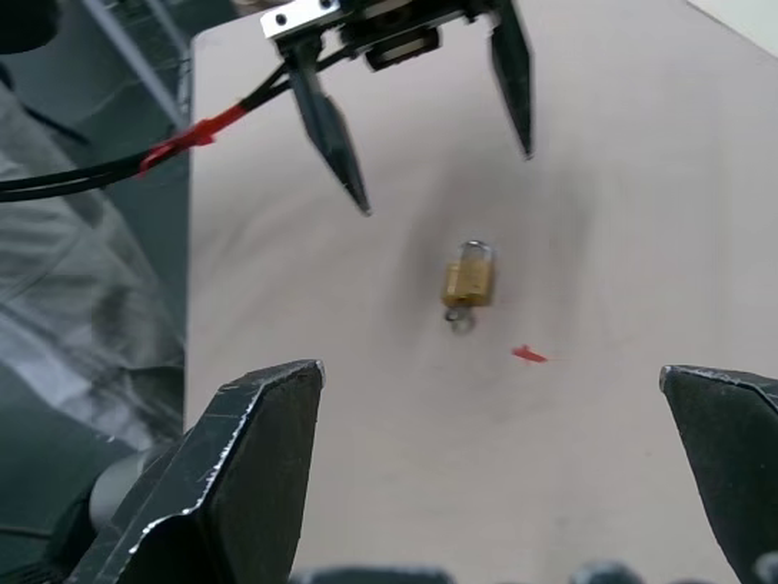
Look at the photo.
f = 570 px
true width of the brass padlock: 23 mm
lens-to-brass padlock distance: 268 mm
